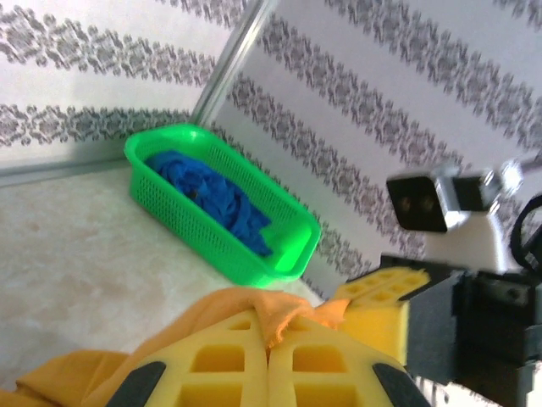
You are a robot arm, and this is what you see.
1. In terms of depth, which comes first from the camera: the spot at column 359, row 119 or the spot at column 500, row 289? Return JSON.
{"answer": "spot at column 500, row 289"}
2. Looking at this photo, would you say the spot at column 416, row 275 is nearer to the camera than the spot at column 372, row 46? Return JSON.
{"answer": true}
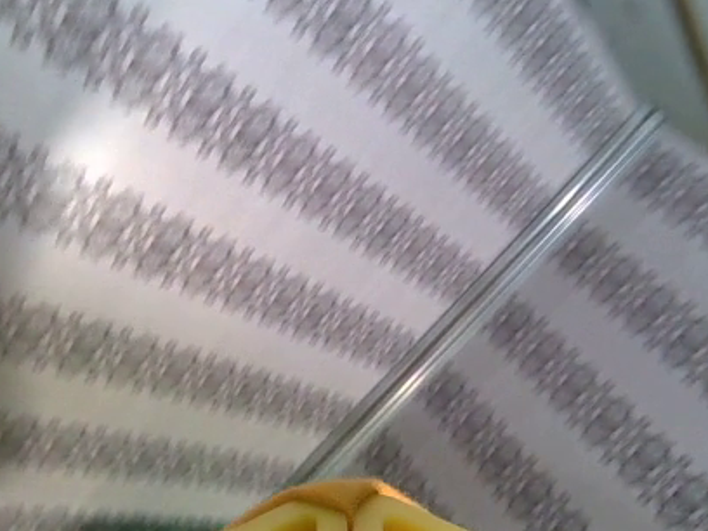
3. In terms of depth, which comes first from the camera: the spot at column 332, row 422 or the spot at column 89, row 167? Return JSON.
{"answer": "spot at column 89, row 167"}
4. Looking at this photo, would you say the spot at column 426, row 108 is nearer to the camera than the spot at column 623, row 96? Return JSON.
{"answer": true}
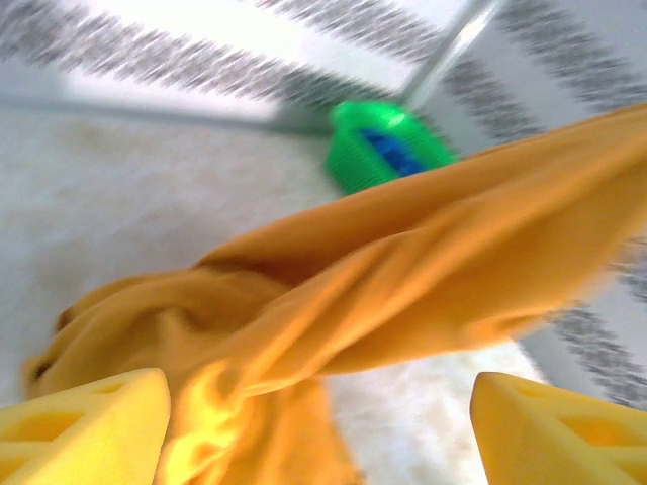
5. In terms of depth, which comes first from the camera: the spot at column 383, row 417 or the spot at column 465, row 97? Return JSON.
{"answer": "spot at column 383, row 417"}
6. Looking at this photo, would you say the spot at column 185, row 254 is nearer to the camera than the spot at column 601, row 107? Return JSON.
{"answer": true}
